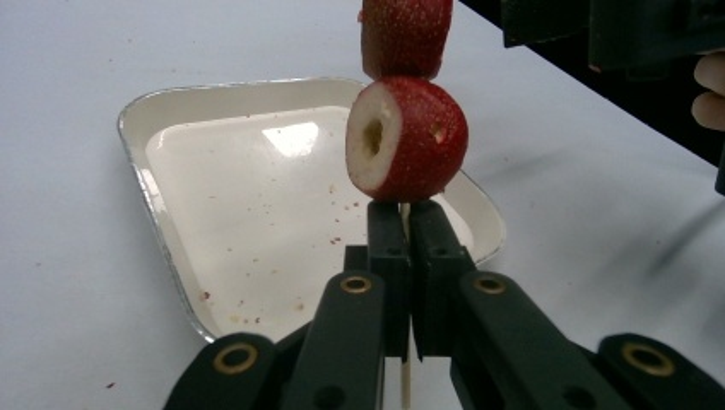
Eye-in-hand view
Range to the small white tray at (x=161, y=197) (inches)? 6.3 in
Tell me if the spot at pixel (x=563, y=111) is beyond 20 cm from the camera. yes
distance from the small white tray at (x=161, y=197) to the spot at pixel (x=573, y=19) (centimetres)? 21.6 cm
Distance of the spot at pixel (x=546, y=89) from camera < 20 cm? no
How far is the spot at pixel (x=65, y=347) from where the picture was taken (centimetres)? 11.5 cm
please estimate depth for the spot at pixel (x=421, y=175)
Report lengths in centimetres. 8.7 cm
